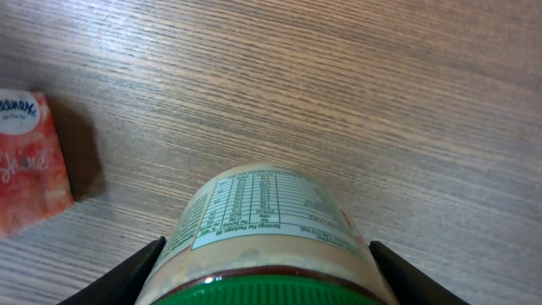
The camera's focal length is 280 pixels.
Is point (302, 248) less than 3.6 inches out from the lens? yes
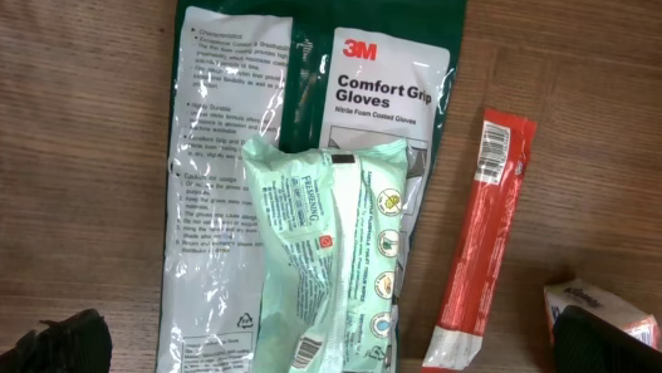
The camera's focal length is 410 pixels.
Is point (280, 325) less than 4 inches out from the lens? no
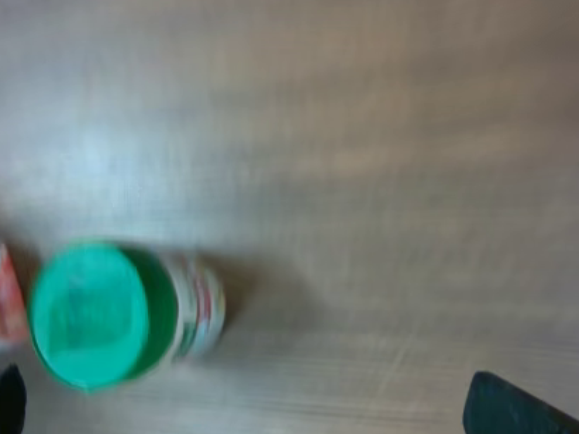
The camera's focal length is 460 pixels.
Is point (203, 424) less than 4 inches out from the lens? no
